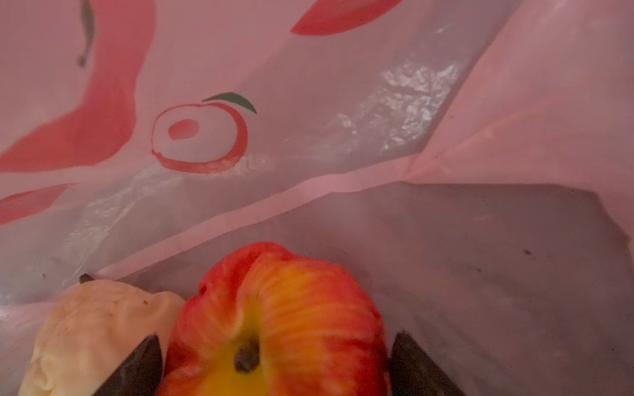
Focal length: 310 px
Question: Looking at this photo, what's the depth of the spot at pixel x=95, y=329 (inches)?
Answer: 4.3 in

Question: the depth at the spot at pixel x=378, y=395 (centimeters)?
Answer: 8.5 cm

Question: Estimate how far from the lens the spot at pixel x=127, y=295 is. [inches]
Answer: 5.0 in

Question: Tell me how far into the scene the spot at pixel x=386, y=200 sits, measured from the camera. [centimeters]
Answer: 14.1 cm

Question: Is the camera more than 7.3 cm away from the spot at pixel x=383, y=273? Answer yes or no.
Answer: yes

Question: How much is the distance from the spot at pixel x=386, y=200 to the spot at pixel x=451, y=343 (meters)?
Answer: 0.053 m

